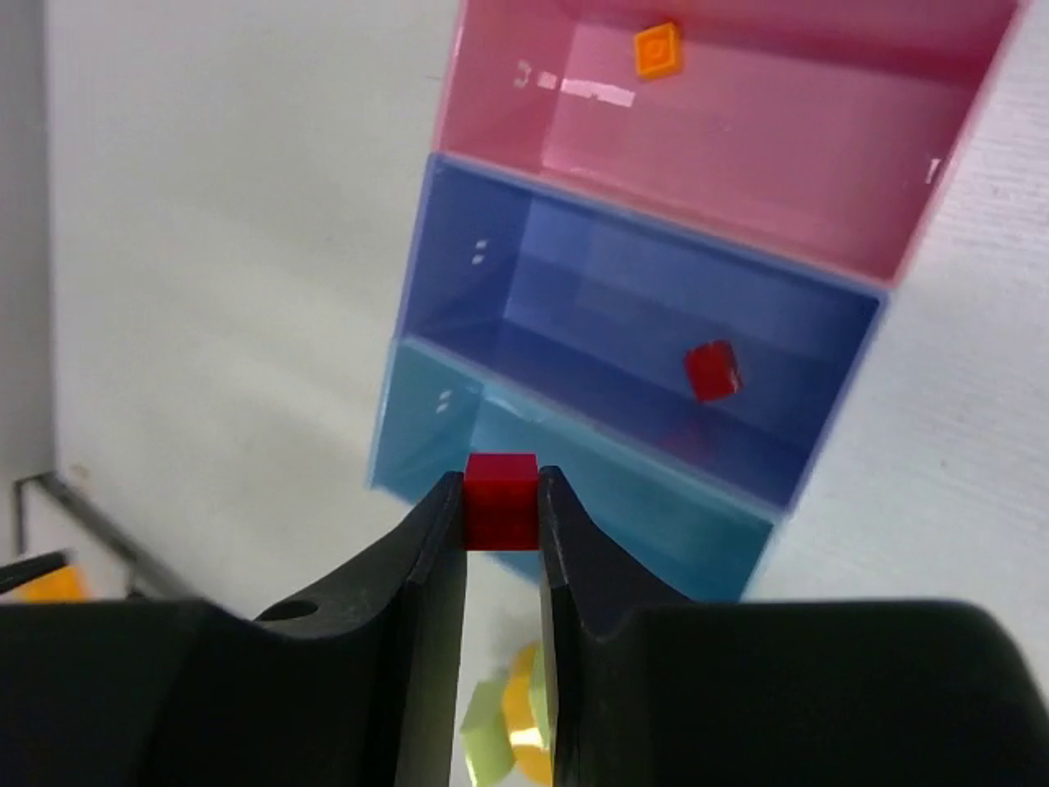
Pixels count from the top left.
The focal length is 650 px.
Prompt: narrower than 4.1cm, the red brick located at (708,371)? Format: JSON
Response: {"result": true}

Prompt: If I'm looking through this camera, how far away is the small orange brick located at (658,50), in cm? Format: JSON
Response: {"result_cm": 25.4}

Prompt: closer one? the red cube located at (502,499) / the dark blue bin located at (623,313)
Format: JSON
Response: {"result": "red cube"}

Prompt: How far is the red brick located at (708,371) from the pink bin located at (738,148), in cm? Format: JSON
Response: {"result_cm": 8.8}

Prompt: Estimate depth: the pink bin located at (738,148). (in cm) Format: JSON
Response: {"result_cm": 25.2}

